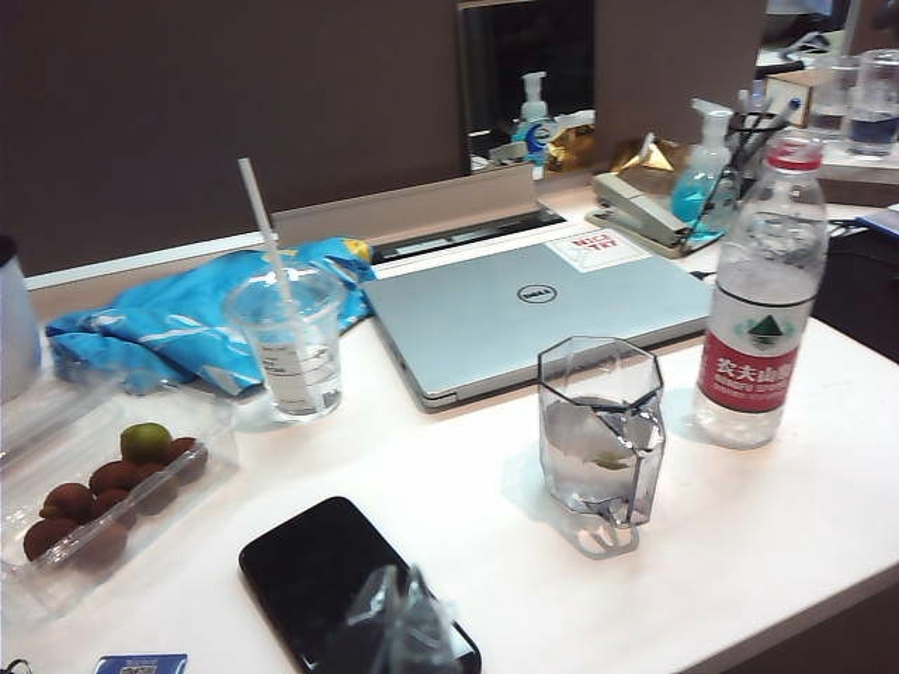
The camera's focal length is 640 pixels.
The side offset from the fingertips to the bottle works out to twenty-one centimetres to the right.
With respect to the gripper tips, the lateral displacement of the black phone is seven centimetres to the left.
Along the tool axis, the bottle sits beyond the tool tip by thirty-two centimetres.
